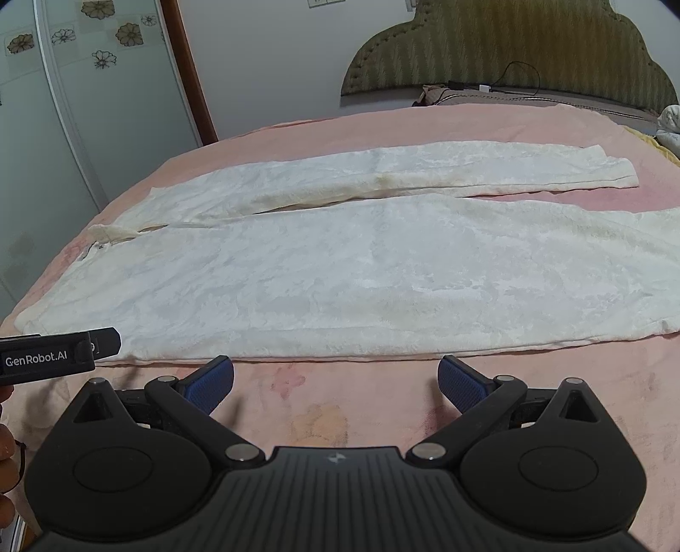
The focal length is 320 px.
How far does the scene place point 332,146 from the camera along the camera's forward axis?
53.1 centimetres

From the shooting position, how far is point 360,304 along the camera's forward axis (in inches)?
8.10

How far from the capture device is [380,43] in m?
1.12

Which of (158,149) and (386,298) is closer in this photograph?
(386,298)

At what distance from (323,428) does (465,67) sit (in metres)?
1.57

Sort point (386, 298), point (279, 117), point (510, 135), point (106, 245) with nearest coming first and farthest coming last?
point (386, 298) → point (106, 245) → point (510, 135) → point (279, 117)

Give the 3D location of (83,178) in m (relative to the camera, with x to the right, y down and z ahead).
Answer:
(-0.857, -0.368, 0.766)

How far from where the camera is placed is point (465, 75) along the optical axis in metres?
1.15

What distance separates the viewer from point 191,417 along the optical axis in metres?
0.07

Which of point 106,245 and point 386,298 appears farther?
point 106,245

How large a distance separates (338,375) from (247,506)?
0.13 m

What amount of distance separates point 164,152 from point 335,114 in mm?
845

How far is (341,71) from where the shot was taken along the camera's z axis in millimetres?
1255

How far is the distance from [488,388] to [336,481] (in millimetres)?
63

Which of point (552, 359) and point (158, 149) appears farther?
point (158, 149)

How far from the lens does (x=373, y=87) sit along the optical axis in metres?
1.26

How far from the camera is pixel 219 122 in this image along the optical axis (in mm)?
1487

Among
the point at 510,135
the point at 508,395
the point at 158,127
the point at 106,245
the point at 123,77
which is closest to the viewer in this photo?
the point at 508,395

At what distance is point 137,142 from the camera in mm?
1032

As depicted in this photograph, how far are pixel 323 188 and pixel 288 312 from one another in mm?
146

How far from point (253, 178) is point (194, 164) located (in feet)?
1.17

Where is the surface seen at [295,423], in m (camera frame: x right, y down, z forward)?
(-0.023, 0.069, 0.152)

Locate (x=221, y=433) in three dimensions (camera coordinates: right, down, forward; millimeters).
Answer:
(-27, 33, 64)
